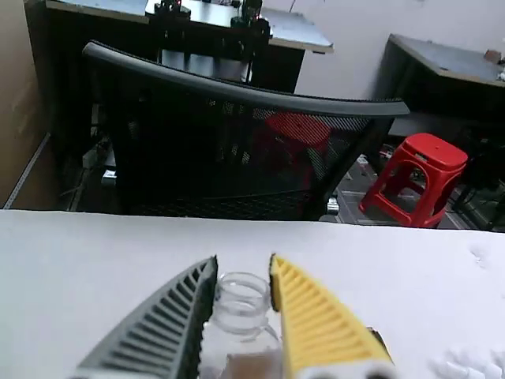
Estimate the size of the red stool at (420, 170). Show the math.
Actual size ≈ 50.5 cm
Opposite edges: (396, 219), (437, 138)
Apparent size = sqrt((437 - 396)^2 + (219 - 138)^2) = 91 px
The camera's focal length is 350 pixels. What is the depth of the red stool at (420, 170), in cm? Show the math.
Depth = focal length * actual size / apparent size = 350 * 50.5 / 91 = 194.2 cm
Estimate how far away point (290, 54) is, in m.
1.887
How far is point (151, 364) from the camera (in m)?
0.079
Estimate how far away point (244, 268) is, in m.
0.491
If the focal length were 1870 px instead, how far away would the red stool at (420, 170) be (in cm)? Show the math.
Depth = focal length * actual size / apparent size = 1870 * 50.5 / 91 = 1037.7 cm
